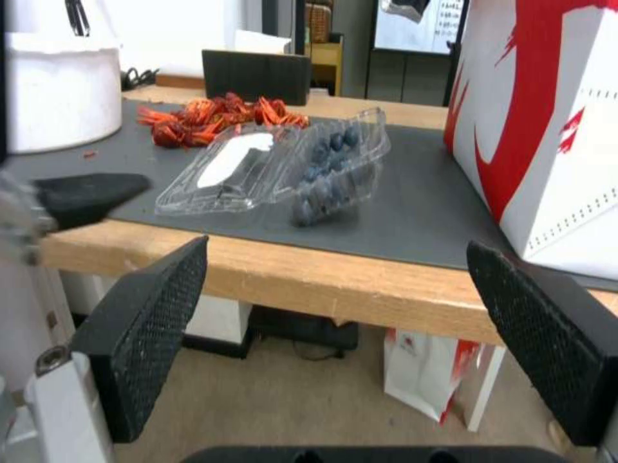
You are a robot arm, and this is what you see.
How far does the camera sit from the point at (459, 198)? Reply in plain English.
About 340 millimeters from the camera.
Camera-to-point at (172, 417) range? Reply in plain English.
I'd say 1016 millimeters.
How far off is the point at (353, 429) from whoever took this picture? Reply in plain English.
I'd say 996 millimeters.
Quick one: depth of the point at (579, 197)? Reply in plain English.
Roughly 218 millimeters.
